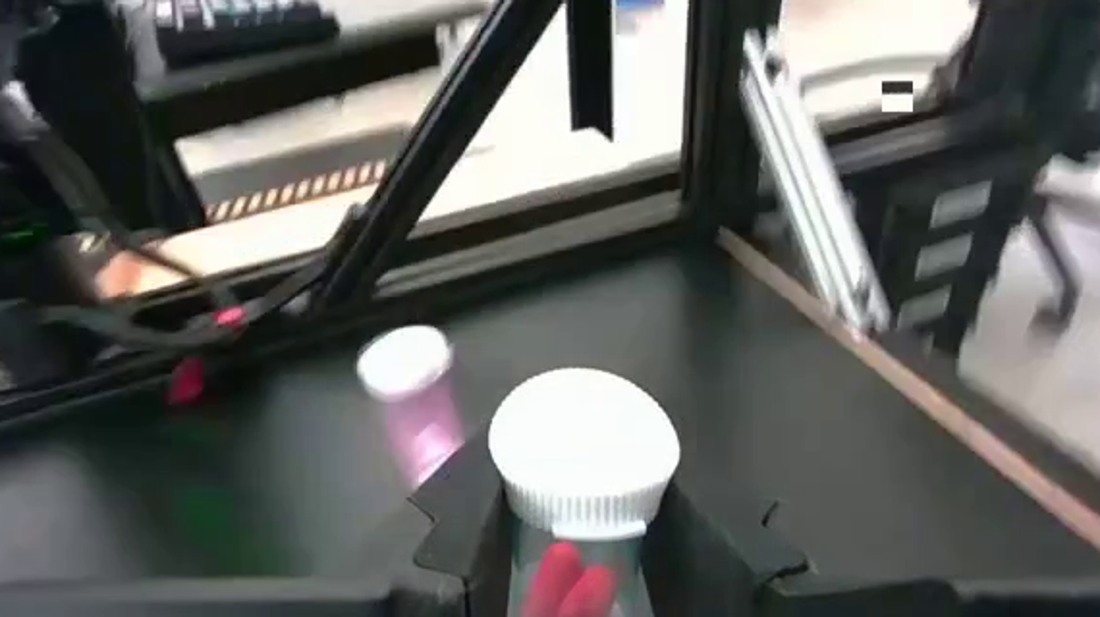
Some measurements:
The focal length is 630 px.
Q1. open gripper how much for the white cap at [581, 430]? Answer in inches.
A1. 1.0 inches

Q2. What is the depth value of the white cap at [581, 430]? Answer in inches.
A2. 3.5 inches

